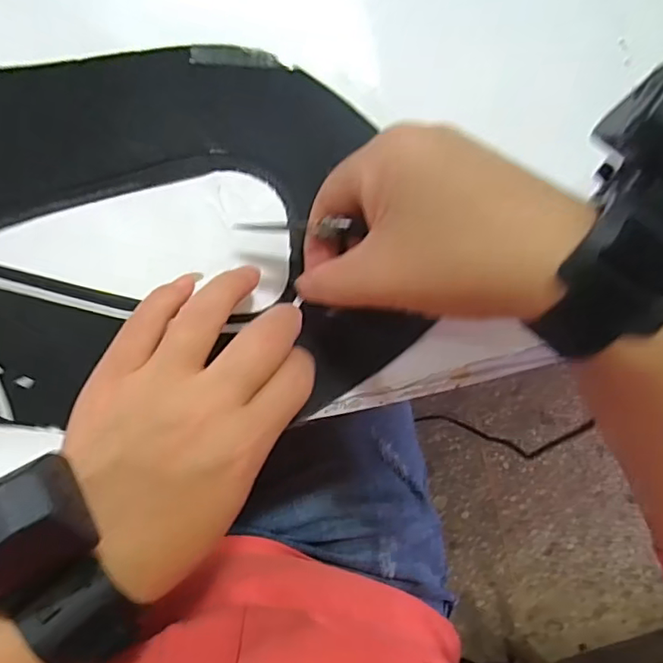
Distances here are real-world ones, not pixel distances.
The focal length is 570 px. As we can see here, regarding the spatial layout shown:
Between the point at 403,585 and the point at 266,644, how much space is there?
0.553ft

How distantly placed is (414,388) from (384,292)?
0.082m

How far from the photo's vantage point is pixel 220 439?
210 millimetres

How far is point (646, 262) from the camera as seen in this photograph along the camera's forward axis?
20.3 cm

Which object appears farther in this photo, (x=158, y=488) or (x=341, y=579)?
(x=341, y=579)

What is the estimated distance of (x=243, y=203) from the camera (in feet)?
0.932

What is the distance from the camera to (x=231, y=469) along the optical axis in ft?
0.697

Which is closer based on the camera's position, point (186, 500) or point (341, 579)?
point (186, 500)

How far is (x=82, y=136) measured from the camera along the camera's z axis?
0.261 meters

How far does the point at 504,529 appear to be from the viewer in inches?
48.29

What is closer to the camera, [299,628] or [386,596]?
[299,628]

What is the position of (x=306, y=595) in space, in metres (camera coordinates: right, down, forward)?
(-0.018, 0.173, 0.353)

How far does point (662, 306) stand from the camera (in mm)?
198

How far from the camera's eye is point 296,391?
236mm

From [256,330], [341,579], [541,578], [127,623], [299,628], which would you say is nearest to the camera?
[127,623]

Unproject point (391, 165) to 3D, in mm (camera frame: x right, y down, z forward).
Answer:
(20, -60, 230)

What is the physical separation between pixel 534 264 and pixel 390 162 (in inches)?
2.63

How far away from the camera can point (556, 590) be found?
48.04 inches

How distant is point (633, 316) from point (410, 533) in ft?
0.909

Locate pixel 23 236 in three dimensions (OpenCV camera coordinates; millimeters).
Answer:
(-142, -42, 251)

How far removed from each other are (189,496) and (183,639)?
0.377ft

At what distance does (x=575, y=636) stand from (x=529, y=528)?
0.781ft

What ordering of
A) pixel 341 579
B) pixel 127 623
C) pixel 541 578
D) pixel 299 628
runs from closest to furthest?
pixel 127 623 → pixel 299 628 → pixel 341 579 → pixel 541 578
